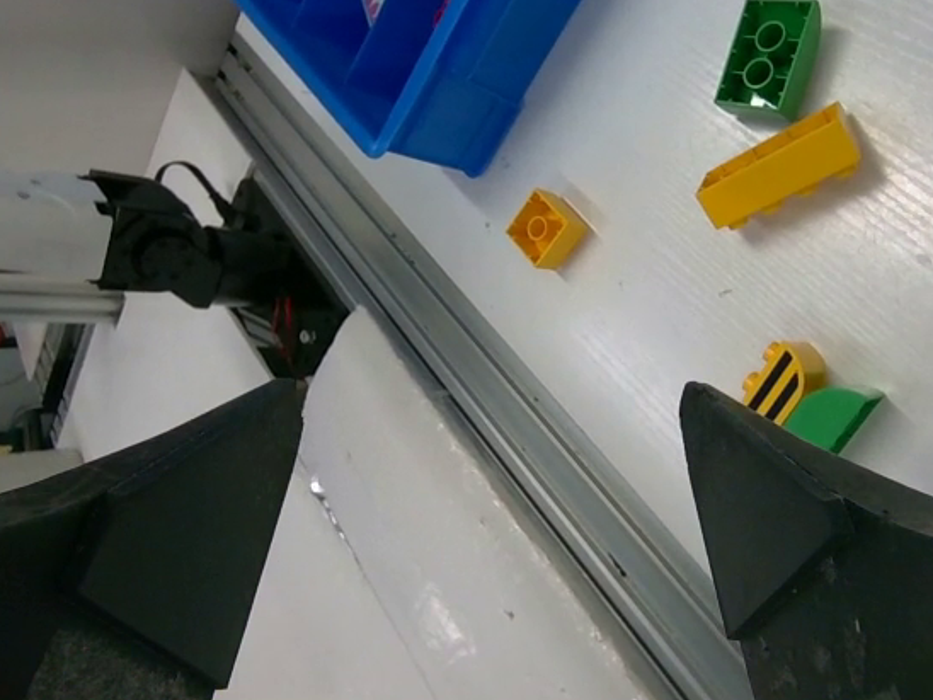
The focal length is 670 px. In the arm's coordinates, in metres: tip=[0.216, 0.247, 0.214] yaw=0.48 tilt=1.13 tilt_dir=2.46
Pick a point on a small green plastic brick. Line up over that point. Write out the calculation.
Small green plastic brick: at (777, 43)
Spot straight below the gripper: (764, 390)
Gap right in the picture ~ 0.007 m
Gap up in the picture ~ 0.153 m
Picture right, in the arm's axes = (cos(yaw), sin(yaw)) = (cos(0.48), sin(0.48)) = (0.887, 0.462)
Picture up, in the arm's axes = (-sin(yaw), cos(yaw)) = (-0.462, 0.887)
Move = gap right * picture right + gap up * picture up = 0.007 * (0.887, 0.462) + 0.153 * (-0.462, 0.887) = (-0.064, 0.139) m
New position = tip + move = (0.216, 0.247) + (-0.064, 0.139) = (0.152, 0.386) m
Distance to move = sqrt((-0.064)**2 + 0.139**2) = 0.153 m
Lined up to begin with (within 0.02 m)? 0.153 >= 0.02, so no
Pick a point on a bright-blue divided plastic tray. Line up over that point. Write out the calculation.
Bright-blue divided plastic tray: at (417, 87)
Spot straight below the gripper: (764, 390)
Gap right in the picture ~ -0.150 m
Gap up in the picture ~ 0.154 m
Picture right, in the arm's axes = (cos(yaw), sin(yaw)) = (cos(0.48), sin(0.48)) = (0.887, 0.462)
Picture up, in the arm's axes = (-sin(yaw), cos(yaw)) = (-0.462, 0.887)
Move = gap right * picture right + gap up * picture up = -0.150 * (0.887, 0.462) + 0.154 * (-0.462, 0.887) = (-0.204, 0.067) m
New position = tip + move = (0.216, 0.247) + (-0.204, 0.067) = (0.012, 0.314) m
Distance to move = sqrt((-0.204)**2 + 0.067**2) = 0.215 m
Lined up to begin with (within 0.02 m)? 0.215 >= 0.02, so no
